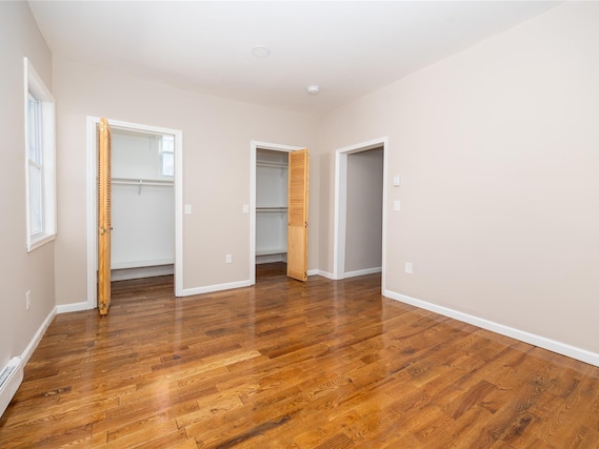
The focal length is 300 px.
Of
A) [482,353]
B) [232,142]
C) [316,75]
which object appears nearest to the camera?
[482,353]

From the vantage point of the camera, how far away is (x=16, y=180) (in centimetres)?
193

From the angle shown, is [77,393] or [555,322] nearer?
[77,393]

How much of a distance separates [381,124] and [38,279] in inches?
153

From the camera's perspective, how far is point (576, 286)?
7.50 feet

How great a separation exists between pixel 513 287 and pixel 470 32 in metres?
2.23

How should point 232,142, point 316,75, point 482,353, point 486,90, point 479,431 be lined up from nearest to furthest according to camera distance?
point 479,431, point 482,353, point 486,90, point 316,75, point 232,142

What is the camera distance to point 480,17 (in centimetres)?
241

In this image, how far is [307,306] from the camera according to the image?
11.2ft

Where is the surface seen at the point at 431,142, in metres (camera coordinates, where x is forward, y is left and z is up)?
(3.25, -1.40, 0.88)

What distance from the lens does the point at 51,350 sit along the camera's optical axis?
89.5 inches

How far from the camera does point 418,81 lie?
3349 millimetres

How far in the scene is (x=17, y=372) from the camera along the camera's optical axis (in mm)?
1723

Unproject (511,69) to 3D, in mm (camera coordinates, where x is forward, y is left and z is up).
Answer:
(2595, -1795, 1314)

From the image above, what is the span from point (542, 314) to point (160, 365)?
2.96 meters

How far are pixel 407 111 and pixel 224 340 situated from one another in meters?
3.09

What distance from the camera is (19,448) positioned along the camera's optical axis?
1.34m

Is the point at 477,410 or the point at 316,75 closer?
the point at 477,410

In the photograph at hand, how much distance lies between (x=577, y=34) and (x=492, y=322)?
2.35 meters

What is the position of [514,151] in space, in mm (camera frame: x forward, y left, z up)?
(2590, -1817, 615)

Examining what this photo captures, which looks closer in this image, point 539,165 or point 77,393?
point 77,393

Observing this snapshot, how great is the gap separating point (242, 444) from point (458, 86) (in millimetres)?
3382

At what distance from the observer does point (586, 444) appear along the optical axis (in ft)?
4.80
